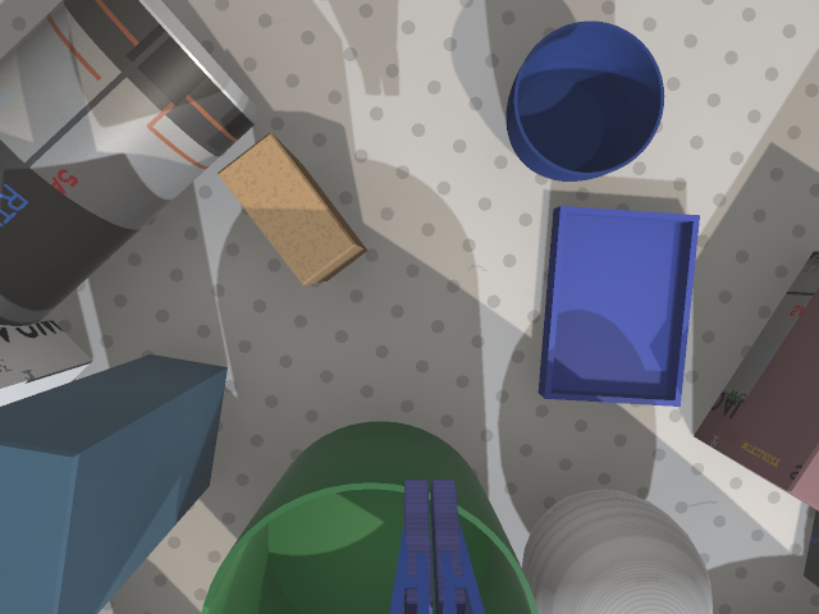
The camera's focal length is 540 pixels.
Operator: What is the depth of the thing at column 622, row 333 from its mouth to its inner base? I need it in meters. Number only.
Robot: 0.008
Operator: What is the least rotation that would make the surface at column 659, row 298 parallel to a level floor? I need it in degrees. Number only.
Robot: 0
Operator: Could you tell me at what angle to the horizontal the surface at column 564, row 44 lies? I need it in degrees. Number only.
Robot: 86
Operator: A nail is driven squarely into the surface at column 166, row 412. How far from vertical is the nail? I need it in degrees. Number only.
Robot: 90
